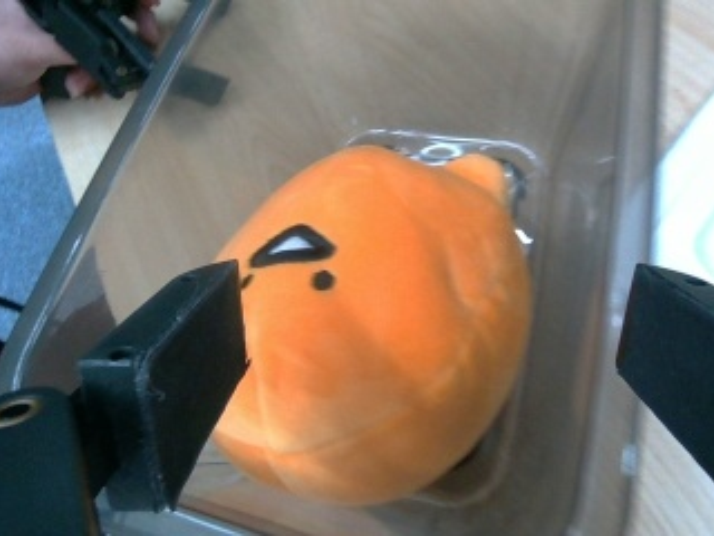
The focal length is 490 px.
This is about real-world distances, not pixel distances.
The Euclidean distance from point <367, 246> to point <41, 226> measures 127 cm.
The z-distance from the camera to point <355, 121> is 31 cm.
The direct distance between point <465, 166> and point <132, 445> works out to 17 cm.
